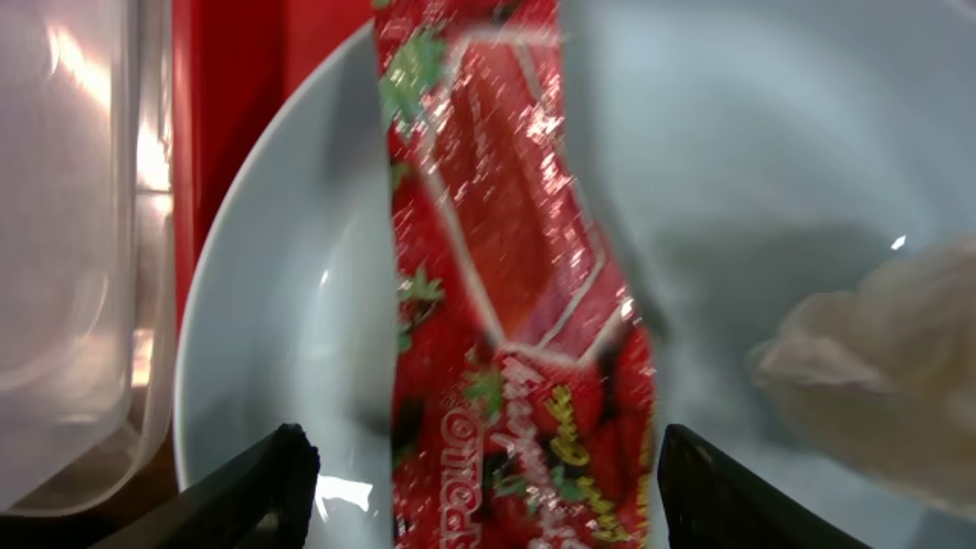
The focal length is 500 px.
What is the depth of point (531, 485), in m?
0.098
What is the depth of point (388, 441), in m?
0.110
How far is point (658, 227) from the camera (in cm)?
11.0
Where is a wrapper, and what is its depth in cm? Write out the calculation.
Pixel: (523, 394)
Edge pixels: (399, 277), (617, 269)
Size in pixels = √((617 - 399)² + (277 - 269)²) = 218 px
True size ≈ 4.0 cm
Distance = focal length · true size / size in pixels = 500 · 4.0 / 218 = 9.2 cm
